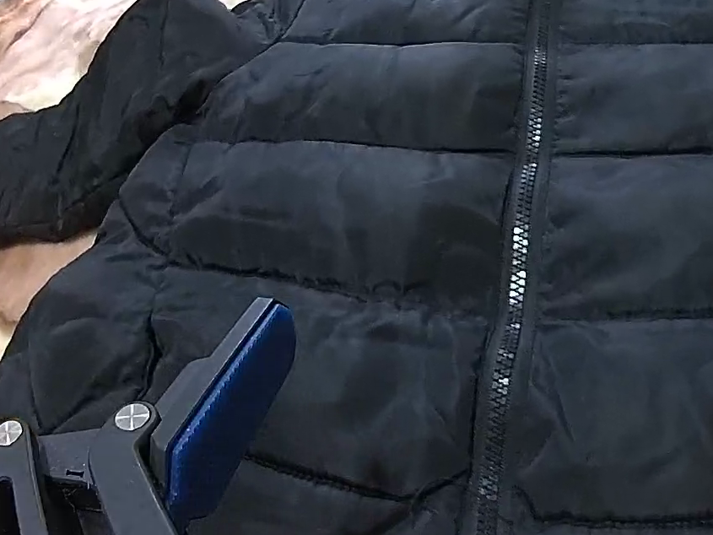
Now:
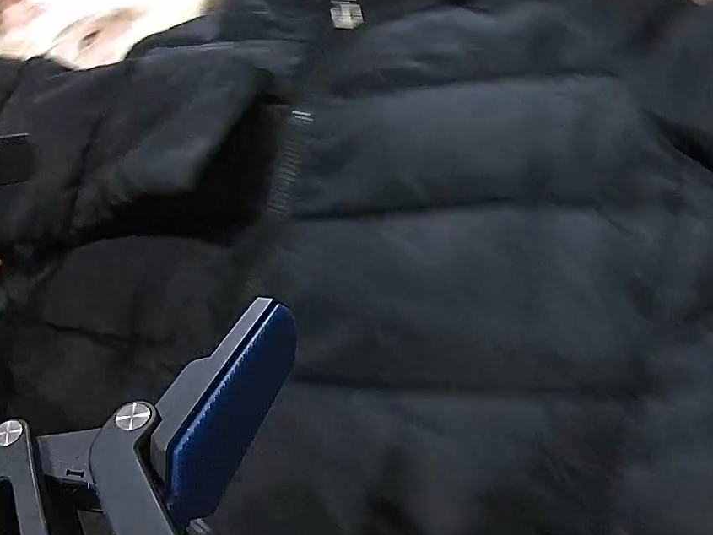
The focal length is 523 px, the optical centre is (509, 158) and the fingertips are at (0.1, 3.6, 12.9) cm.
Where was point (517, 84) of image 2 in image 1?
out of view
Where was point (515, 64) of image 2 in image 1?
out of view
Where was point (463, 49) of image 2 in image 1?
[696, 13]
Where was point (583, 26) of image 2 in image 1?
out of view
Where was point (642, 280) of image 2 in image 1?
out of view
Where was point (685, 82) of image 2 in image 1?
out of view
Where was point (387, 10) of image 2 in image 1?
out of view
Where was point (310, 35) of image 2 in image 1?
out of view
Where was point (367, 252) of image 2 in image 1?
[656, 189]
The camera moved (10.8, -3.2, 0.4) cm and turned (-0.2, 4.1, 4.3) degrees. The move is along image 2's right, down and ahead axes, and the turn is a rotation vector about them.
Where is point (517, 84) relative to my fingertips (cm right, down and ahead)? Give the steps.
Same point in image 1: out of view, so can't triangulate
Depth ≈ 26.6 cm
Right of the camera = (x - centre x) × depth / focal length = (517 - 509) × 26.6 / 523 = 0.4 cm
Down from the camera = (y - centre y) × depth / focal length = (84 - 158) × 26.6 / 523 = -3.8 cm
From the fingertips = (right, down, depth) - fingertips = (0.4, -3.8, 26.6) - (0.1, 3.6, 12.9) = (0.3, -7.4, 13.7) cm
Between the fingers? no
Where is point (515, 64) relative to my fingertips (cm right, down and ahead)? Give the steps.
Same point in image 1: out of view, so can't triangulate
Depth ≈ 27.8 cm
Right of the camera = (x - centre x) × depth / focal length = (515 - 509) × 27.8 / 523 = 0.3 cm
Down from the camera = (y - centre y) × depth / focal length = (64 - 158) × 27.8 / 523 = -5.0 cm
From the fingertips = (right, down, depth) - fingertips = (0.3, -5.0, 27.8) - (0.1, 3.6, 12.9) = (0.2, -8.6, 14.9) cm
Between the fingers? no
